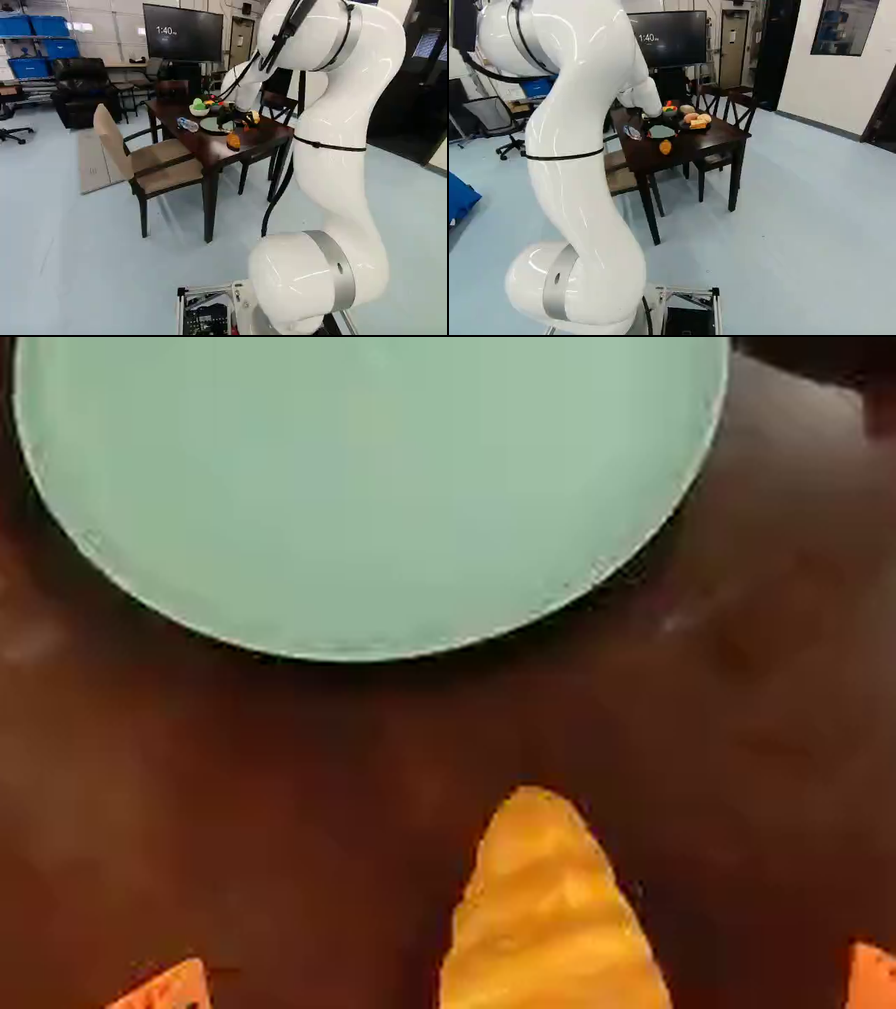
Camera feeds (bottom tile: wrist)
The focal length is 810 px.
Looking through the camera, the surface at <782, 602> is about 28.0 centimeters away.
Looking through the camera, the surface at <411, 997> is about 24.2 centimeters away.
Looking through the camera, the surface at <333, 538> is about 30.1 centimeters away.
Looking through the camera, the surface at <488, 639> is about 26.9 centimeters away.
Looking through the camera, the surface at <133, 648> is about 30.0 centimeters away.
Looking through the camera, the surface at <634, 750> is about 26.5 centimeters away.
